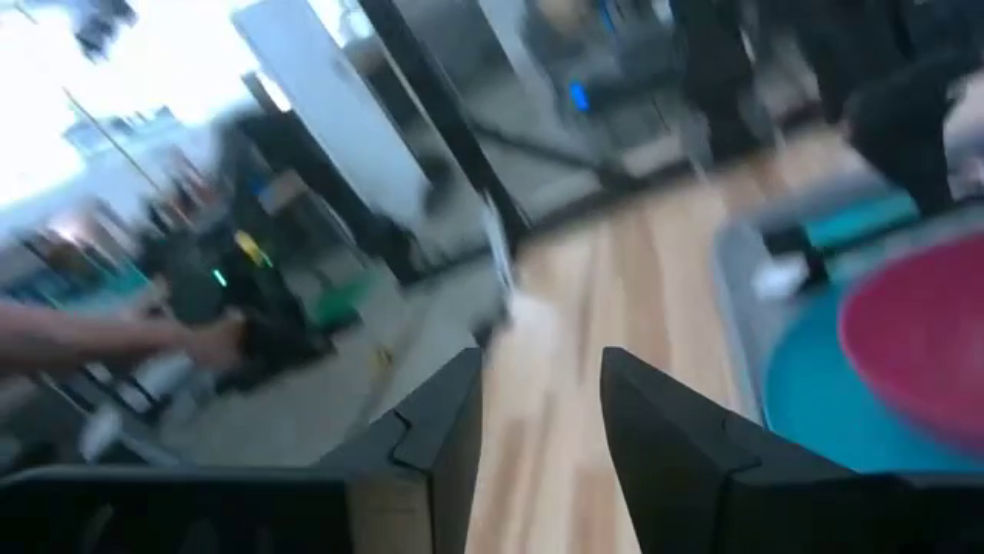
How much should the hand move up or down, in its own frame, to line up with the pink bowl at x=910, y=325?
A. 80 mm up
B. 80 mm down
B

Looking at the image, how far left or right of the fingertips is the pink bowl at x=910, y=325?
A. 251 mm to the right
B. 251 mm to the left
A

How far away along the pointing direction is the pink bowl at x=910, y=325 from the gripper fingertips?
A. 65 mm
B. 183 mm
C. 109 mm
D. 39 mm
B

